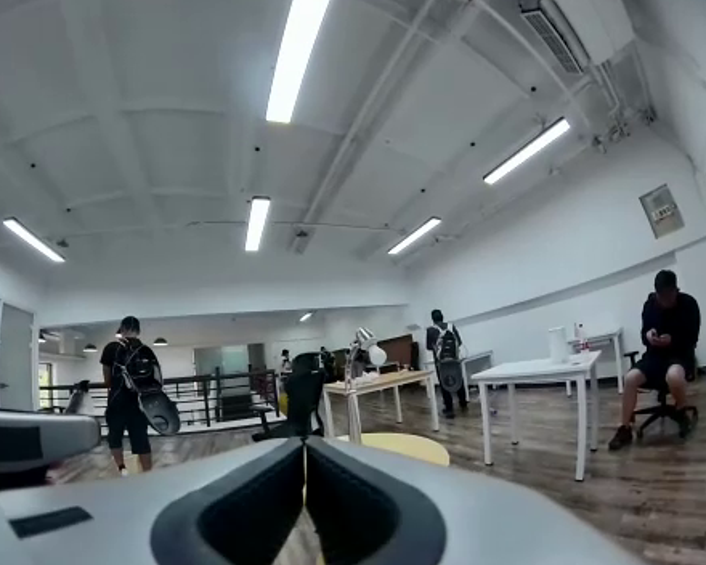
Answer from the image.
How far apart, point to point, are the spot at pixel x=495, y=143 and the spot at pixel x=501, y=150 in feet? Just the number.
0.6
How far apart, point to point, are the spot at pixel x=426, y=129 and the spot at pixel x=328, y=109 in feet? Just the number.
3.9
How far apart, point to point, are the spot at pixel x=358, y=381 and the spot at pixel x=321, y=299 in feet? Just the number.
8.8
Tell me if the spot at pixel x=499, y=220 is farther away than the spot at pixel x=321, y=299. (yes/no)
No
So how far away from us is the spot at pixel x=495, y=143 in this picture in feet? Just the number.
9.8
what is distance of the spot at pixel x=358, y=381 to the camera
Give it in feet. Just the number.
8.3
Could you estimate how far the spot at pixel x=426, y=129 is from the camera in feet? Just the number.
9.2
When you look at this photo, can you tell me which of the two, the spot at pixel x=328, y=109 or the spot at pixel x=501, y=150, is positioned farther away from the camera that took it?
spot at pixel x=501, y=150
